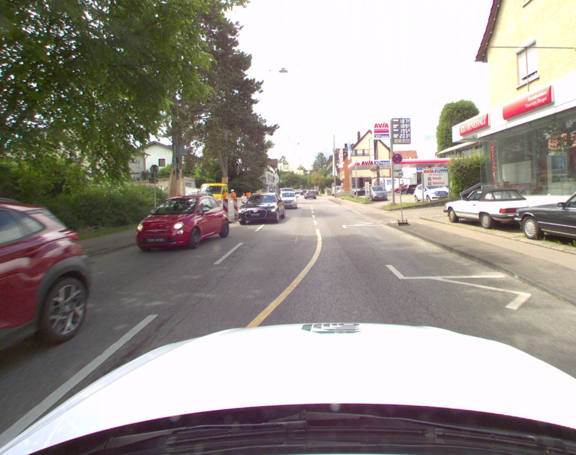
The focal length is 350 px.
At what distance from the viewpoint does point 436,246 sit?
30.7ft

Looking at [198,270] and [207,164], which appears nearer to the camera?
[198,270]

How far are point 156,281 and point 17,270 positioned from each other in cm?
303

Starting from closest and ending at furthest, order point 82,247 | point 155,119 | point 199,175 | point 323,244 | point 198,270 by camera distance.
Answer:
point 82,247, point 198,270, point 323,244, point 155,119, point 199,175

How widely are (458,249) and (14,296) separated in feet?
26.0

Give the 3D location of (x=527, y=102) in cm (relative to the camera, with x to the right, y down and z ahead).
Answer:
(708, -362, 937)

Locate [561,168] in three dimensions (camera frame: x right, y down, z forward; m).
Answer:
(8.60, -1.79, 10.10)

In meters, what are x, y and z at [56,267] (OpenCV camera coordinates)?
(-2.33, 0.38, 3.97)

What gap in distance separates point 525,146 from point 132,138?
1727 centimetres

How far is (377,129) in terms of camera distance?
2440 cm

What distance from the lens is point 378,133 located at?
80.1ft

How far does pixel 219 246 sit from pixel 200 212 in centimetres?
142

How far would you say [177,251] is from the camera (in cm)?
968

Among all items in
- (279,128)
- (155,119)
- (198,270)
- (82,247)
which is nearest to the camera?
(82,247)

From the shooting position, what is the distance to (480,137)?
47.1 feet

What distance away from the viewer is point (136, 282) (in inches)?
252

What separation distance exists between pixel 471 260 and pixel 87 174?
16.2 metres

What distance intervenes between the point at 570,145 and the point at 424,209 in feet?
36.0

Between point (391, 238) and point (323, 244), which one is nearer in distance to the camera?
point (323, 244)

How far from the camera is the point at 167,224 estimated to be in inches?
394

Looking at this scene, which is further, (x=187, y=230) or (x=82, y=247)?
(x=187, y=230)

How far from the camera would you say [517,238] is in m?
8.75

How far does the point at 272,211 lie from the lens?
17.0 meters
